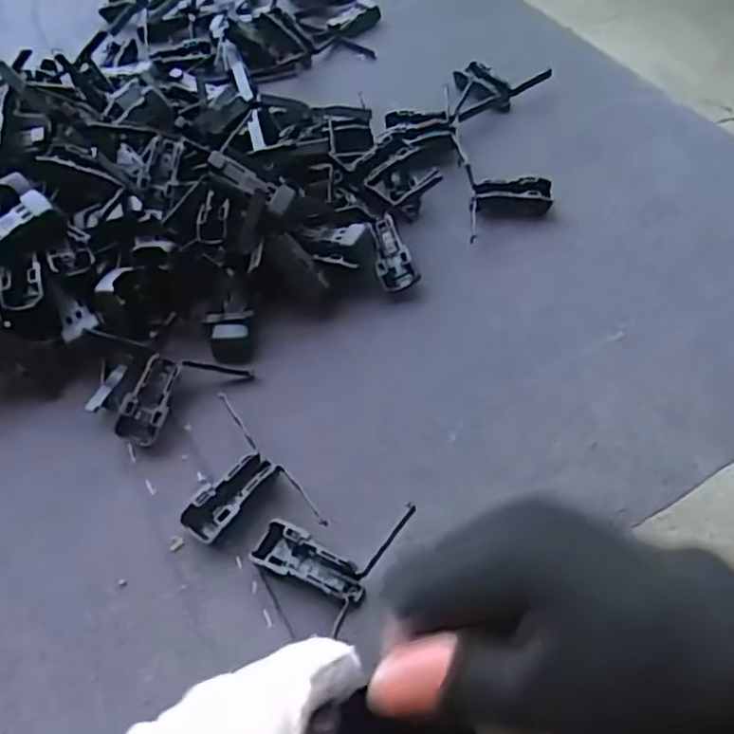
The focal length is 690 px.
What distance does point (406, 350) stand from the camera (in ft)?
1.198

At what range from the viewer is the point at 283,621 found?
0.938 ft

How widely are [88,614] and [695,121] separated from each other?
0.461m

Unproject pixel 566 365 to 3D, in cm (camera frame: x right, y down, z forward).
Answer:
(10.2, -0.1, 35.5)

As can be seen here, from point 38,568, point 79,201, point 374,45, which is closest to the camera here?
point 38,568

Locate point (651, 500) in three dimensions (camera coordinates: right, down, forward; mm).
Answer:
(129, 60, 313)

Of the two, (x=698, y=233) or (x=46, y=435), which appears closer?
(x=46, y=435)

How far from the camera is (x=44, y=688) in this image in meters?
0.276

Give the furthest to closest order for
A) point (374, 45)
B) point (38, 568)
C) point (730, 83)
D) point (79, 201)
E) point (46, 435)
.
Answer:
1. point (730, 83)
2. point (374, 45)
3. point (79, 201)
4. point (46, 435)
5. point (38, 568)

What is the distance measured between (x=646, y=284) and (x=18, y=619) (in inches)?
13.87

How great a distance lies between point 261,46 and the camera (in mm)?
514

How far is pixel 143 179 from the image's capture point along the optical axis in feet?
1.234

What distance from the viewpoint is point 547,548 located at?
0.719 feet

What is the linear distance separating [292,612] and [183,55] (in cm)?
41.9

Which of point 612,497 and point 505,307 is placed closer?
point 612,497

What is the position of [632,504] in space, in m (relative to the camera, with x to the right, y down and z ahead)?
(0.119, 0.062, 0.312)

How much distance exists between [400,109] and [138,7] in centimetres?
24.7

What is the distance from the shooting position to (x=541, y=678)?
198 millimetres

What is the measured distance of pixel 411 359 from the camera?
0.361 meters

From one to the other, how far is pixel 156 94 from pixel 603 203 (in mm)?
283

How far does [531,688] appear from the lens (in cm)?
19.8

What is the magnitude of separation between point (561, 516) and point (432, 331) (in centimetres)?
15.3
